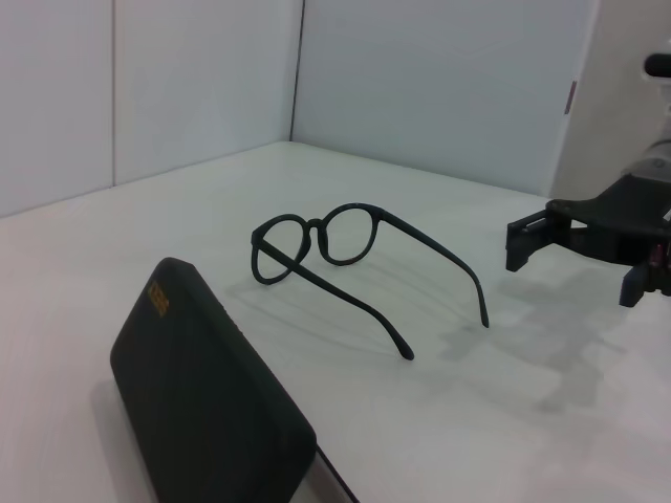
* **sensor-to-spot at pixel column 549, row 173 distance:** 87.8cm
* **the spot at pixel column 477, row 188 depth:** 87.6cm
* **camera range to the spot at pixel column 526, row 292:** 55.4cm
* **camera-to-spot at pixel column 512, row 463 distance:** 33.8cm
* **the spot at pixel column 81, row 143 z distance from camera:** 60.9cm
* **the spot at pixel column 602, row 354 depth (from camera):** 46.4cm
